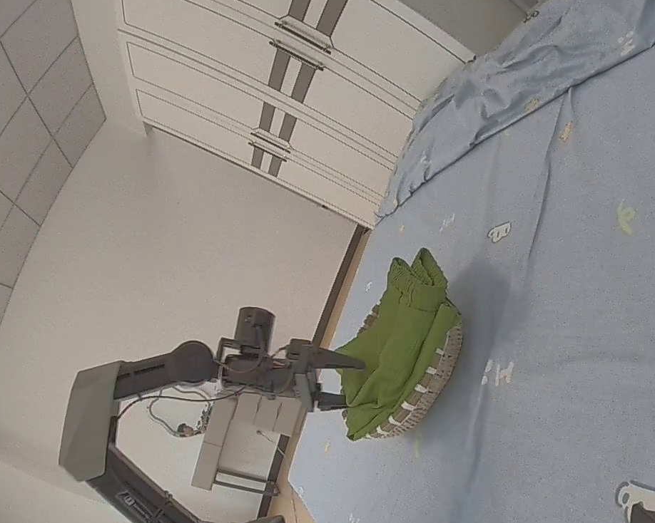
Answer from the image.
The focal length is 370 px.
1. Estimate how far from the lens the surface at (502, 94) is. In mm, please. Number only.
709
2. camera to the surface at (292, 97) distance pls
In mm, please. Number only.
1782
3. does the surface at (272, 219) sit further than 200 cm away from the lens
yes
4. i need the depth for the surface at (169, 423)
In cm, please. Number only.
318.0
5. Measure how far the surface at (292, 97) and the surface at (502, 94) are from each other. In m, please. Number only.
1.264
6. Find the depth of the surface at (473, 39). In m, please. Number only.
1.173
